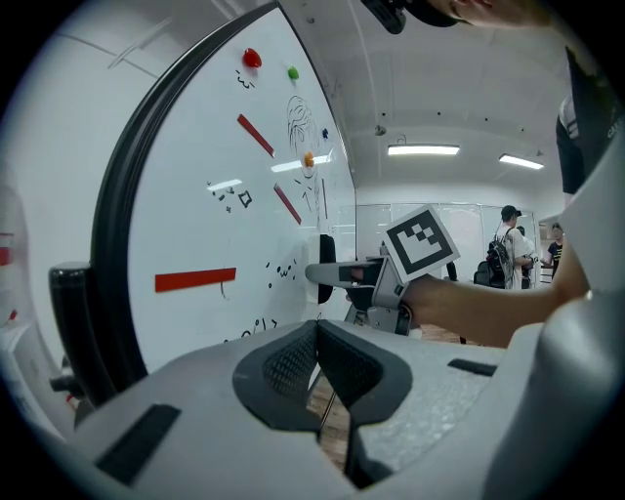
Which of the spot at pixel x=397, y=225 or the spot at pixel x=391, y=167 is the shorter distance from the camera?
the spot at pixel x=397, y=225
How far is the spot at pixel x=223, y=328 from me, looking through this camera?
Around 10.4 centimeters.
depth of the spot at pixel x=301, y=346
Roughly 8.1 centimeters from the viewpoint.
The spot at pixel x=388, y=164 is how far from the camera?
It's about 282.4 centimeters away.
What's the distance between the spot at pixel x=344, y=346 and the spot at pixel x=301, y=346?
I get 2.7 centimeters.
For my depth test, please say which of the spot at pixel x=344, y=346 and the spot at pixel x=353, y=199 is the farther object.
The spot at pixel x=353, y=199 is deeper.
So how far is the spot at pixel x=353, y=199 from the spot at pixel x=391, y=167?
Straight line: 281.6 centimeters.
